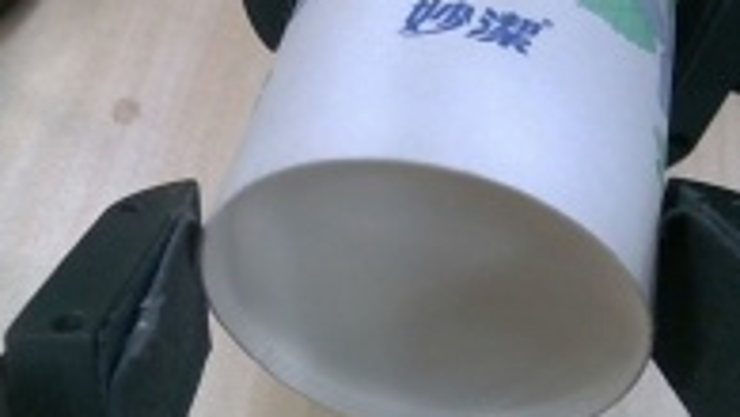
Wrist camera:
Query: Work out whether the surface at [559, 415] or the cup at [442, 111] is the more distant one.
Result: the surface at [559, 415]
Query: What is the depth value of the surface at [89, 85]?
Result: ~18.6 cm
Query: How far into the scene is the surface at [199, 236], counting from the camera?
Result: ~9.2 cm
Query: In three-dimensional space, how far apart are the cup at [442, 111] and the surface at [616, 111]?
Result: ~2.2 cm
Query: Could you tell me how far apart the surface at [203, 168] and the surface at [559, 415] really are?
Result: ~10.5 cm
